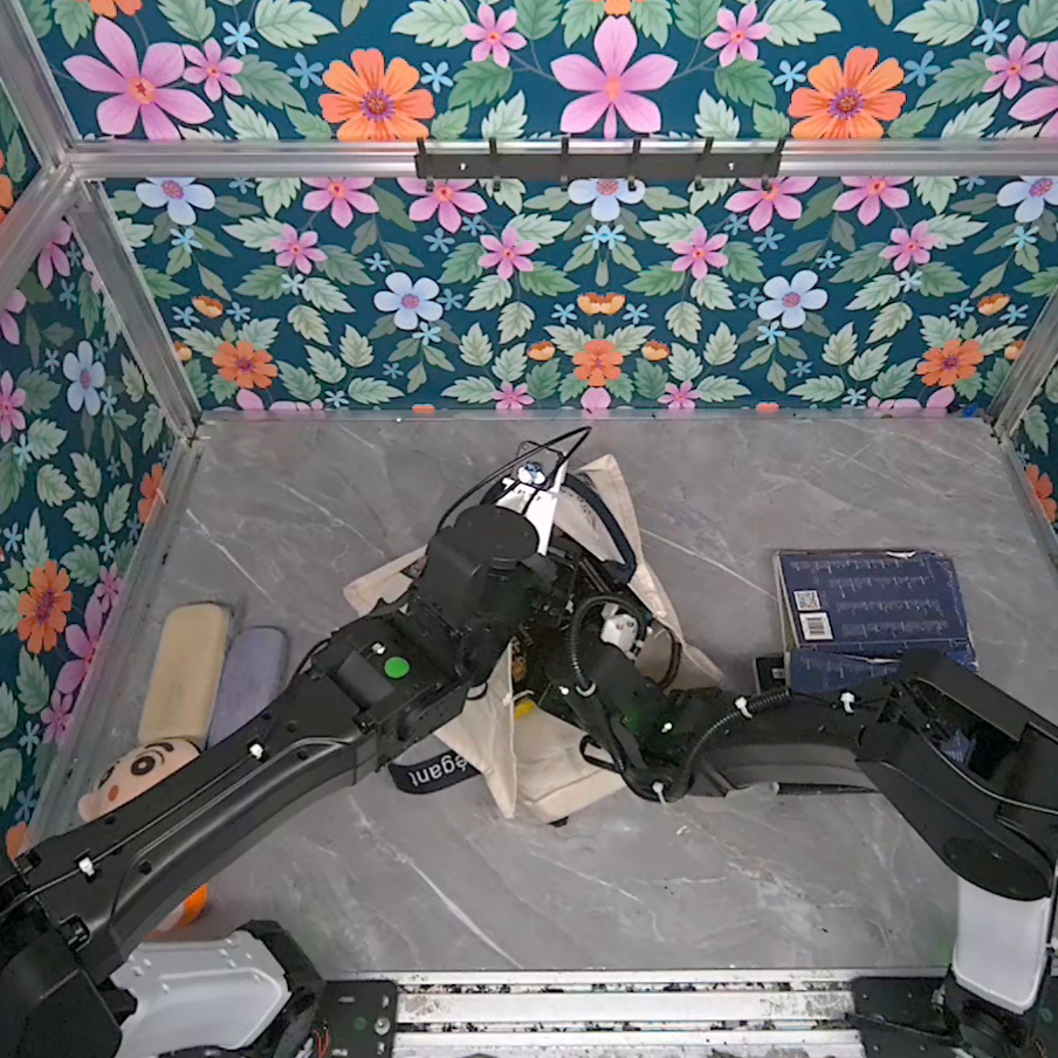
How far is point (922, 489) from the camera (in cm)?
114.7
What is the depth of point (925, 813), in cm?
48.9
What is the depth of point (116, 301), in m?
1.07
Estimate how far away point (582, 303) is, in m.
1.12
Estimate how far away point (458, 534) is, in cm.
54.8
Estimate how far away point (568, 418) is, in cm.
124.6
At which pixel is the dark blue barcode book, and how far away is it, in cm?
(887, 600), 97.2 cm
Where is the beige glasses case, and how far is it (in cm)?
(192, 651), 95.4 cm
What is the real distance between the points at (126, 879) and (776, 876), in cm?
62.1
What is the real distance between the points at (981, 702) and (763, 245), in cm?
68.8
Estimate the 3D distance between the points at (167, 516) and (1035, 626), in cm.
111.2
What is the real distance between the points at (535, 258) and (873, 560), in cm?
55.1
